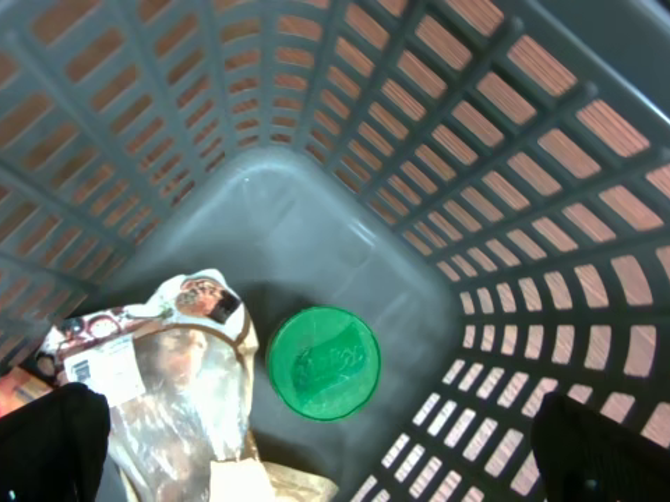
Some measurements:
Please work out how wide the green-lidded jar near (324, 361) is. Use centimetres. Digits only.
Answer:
6.5
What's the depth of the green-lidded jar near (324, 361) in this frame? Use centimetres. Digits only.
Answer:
26.1
